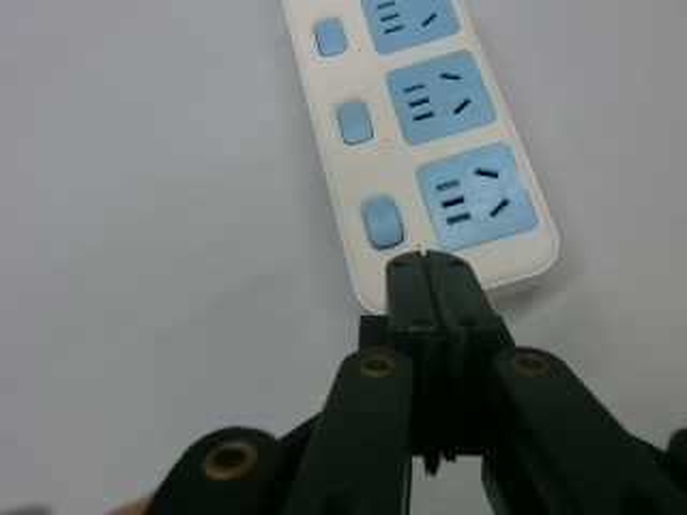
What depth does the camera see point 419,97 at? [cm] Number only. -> 17
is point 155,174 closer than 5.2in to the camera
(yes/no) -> No
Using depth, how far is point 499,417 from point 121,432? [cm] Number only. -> 17
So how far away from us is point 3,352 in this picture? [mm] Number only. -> 211
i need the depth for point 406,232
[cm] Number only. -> 16
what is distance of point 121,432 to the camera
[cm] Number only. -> 19
